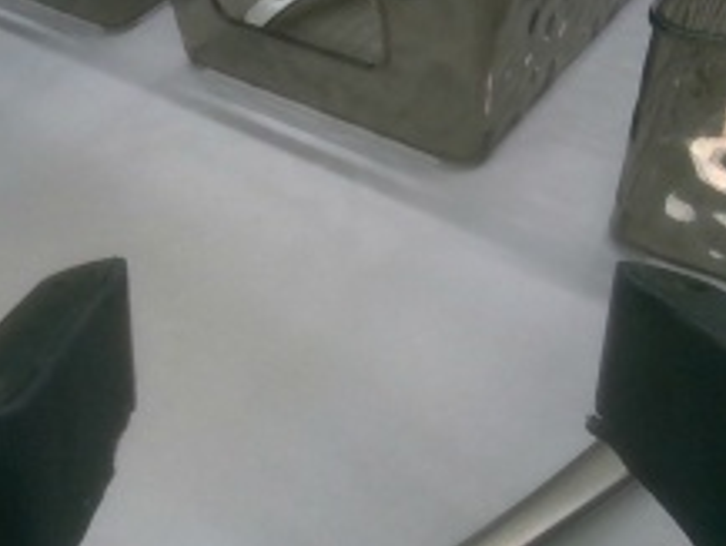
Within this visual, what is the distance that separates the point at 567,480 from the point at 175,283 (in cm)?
13.2

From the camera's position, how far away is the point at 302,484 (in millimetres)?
188

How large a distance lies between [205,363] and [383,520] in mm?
70

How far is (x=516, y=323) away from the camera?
0.713 ft

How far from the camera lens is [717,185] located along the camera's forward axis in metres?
0.198

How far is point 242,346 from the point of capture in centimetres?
21.7

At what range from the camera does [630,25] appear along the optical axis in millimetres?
314

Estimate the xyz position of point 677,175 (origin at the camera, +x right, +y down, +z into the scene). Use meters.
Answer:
(0.084, -0.026, 0.203)

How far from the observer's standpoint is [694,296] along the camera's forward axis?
0.092 metres

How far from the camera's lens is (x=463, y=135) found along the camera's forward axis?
0.251 m

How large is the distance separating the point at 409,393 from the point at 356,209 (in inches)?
2.97

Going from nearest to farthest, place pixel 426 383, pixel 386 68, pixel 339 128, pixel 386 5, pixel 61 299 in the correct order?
pixel 61 299 < pixel 426 383 < pixel 386 5 < pixel 386 68 < pixel 339 128

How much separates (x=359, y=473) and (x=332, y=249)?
79 millimetres

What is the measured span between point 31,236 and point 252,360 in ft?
0.344

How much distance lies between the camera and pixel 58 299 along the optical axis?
0.083 metres

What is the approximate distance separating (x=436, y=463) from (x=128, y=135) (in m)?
0.185

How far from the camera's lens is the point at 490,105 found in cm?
24.4

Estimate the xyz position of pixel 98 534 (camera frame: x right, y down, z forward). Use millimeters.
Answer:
(-67, 67, 181)

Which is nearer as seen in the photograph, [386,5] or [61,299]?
[61,299]

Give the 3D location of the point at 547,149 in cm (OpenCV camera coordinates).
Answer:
(6.5, -4.4, 26.6)

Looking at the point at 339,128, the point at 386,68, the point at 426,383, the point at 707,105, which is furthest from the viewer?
the point at 339,128

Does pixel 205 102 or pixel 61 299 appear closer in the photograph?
pixel 61 299
